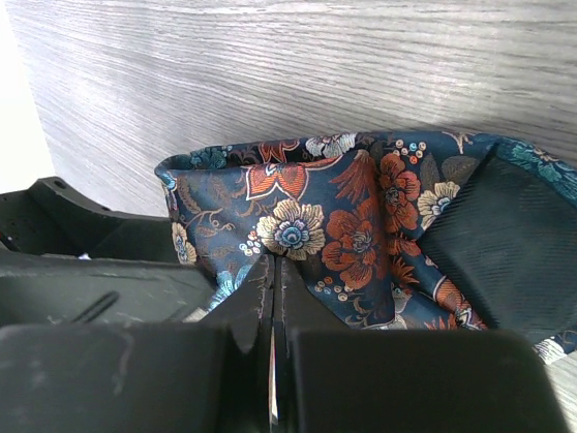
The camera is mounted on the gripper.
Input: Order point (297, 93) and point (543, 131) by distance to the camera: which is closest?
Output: Point (543, 131).
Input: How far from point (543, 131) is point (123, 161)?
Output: Looks like 306 mm.
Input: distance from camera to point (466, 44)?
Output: About 111 mm.
